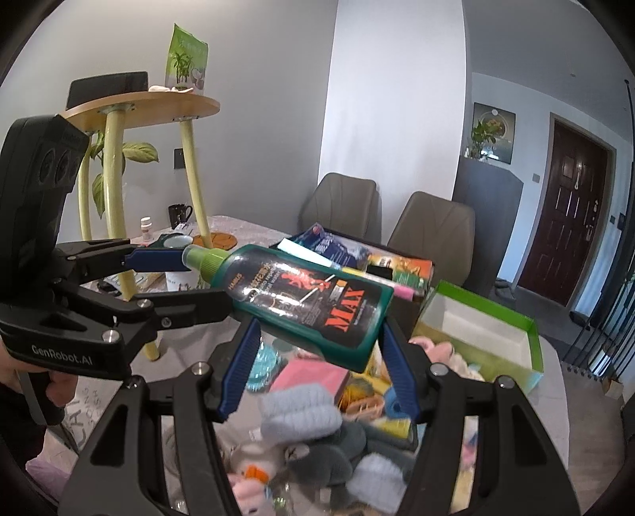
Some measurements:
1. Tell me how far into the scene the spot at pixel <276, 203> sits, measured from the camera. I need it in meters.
1.39
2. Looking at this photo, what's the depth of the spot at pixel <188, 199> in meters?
0.92
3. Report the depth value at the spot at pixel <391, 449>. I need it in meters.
0.21
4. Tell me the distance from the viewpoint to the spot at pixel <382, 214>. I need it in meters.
1.47
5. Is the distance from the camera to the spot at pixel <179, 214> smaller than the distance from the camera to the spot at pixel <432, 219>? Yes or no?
Yes
